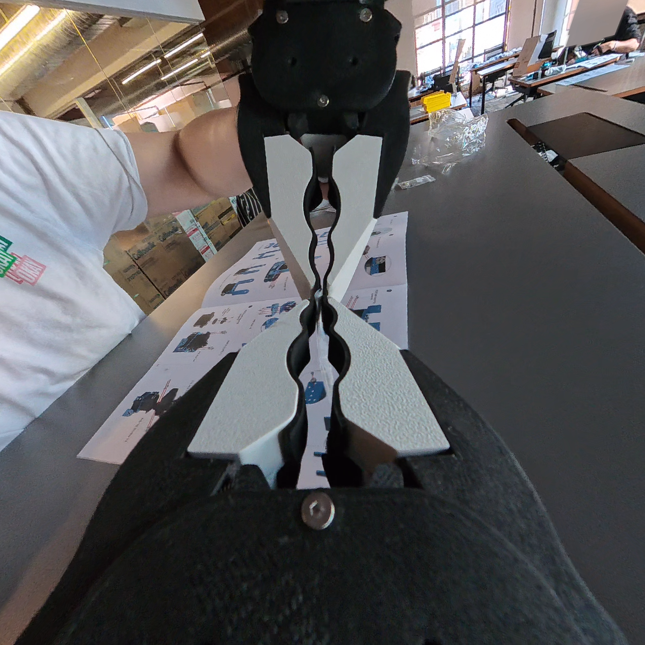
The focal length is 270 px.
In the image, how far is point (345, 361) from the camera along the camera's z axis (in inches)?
3.62

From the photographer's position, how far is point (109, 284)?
0.383 m

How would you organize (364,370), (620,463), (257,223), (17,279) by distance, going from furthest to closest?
(257,223), (17,279), (620,463), (364,370)

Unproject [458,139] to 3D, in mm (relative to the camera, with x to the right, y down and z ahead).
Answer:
(287, -384, 569)

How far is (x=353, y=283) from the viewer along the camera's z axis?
313 mm

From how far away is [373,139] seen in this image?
0.463 ft

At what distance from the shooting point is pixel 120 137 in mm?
329

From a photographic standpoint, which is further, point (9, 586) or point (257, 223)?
point (257, 223)

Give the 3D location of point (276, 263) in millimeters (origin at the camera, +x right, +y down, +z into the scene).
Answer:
(-69, -88, 403)

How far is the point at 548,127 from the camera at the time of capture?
1.742 feet

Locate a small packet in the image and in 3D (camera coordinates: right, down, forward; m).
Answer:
[417, 181], at (0.182, -0.270, 0.518)

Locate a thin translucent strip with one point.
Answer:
(323,343)

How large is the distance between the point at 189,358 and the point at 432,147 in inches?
28.72

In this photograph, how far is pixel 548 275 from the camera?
0.239 metres

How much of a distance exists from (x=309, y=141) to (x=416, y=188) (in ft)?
1.331

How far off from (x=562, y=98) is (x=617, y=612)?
97.8 centimetres

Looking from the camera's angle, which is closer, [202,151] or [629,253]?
[629,253]

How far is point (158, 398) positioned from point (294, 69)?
0.939ft

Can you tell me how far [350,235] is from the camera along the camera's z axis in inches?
5.81

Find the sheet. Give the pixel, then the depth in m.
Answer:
(216, 331), 0.329 m
